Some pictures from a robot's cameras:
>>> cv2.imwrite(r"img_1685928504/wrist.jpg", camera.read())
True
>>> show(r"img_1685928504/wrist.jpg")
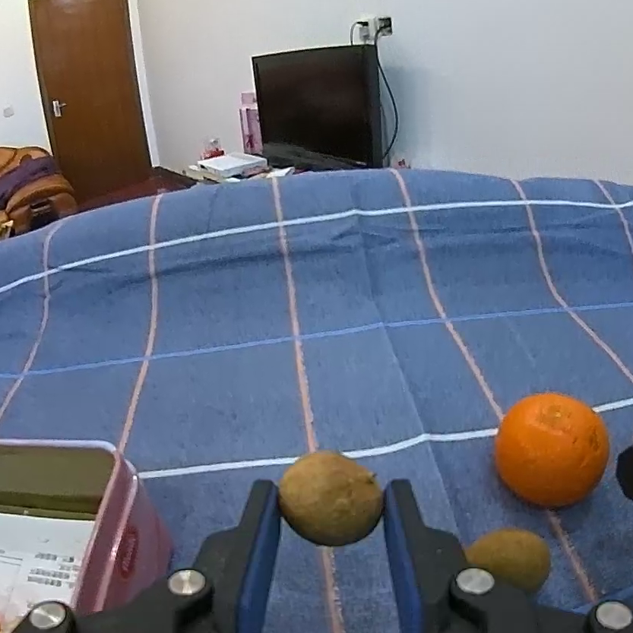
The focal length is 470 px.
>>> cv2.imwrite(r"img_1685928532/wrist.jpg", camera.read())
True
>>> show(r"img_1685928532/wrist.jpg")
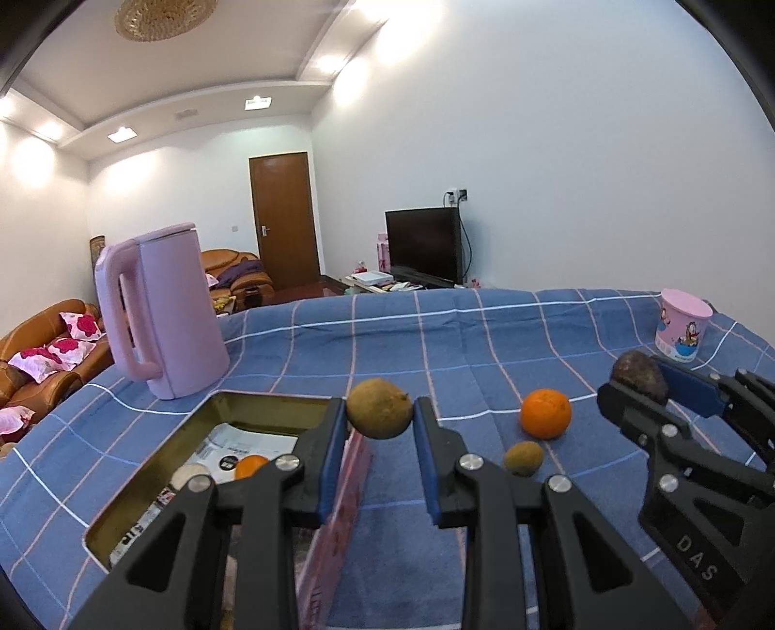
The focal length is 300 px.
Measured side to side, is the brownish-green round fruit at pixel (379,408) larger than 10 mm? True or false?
True

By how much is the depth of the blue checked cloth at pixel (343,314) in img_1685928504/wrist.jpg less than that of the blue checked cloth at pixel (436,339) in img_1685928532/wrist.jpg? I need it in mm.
103

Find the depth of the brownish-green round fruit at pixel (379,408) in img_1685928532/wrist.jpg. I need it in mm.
110

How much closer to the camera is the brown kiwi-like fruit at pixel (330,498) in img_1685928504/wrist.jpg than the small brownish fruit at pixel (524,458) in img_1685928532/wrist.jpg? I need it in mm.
69

